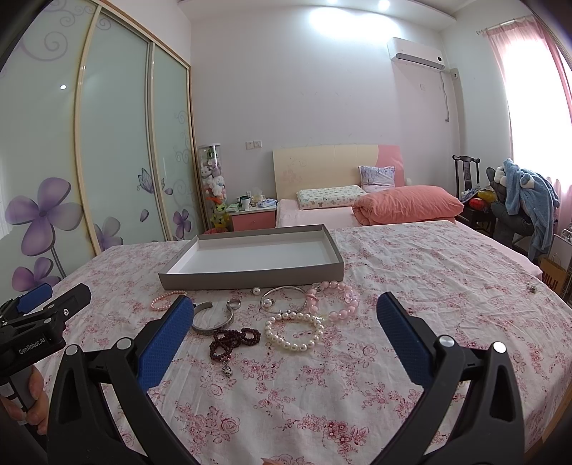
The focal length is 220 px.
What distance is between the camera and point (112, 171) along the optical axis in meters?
1.007

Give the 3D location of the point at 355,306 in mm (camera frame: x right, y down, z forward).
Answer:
(93, 99, 275)

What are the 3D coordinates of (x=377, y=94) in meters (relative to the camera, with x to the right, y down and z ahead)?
(1.071, -1.609, 2.044)

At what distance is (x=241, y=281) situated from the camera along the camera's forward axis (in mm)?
343

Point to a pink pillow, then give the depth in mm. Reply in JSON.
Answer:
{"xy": [408, 205], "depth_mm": 1171}

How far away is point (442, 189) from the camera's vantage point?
123.9cm

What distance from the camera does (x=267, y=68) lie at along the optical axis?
1967 mm

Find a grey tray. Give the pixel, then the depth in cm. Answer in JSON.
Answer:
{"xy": [250, 279], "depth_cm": 34.2}

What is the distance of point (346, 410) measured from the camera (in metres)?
0.140

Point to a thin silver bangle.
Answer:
(284, 297)

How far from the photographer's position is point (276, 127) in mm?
2195

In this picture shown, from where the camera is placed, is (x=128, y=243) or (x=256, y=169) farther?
(x=256, y=169)

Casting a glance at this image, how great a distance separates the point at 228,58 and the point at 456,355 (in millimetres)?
2863

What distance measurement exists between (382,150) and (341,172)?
0.560m

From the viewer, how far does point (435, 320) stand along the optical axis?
0.718 feet

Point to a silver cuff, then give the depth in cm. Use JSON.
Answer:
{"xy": [214, 321], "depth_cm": 27.8}

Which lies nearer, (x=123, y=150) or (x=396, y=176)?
(x=123, y=150)

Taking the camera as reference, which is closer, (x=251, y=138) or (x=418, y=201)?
(x=418, y=201)

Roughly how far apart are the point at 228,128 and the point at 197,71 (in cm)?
89.7

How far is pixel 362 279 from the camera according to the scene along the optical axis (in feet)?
1.125

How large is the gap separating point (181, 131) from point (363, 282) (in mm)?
2272

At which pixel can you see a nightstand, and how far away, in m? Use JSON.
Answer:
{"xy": [252, 214], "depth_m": 2.124}
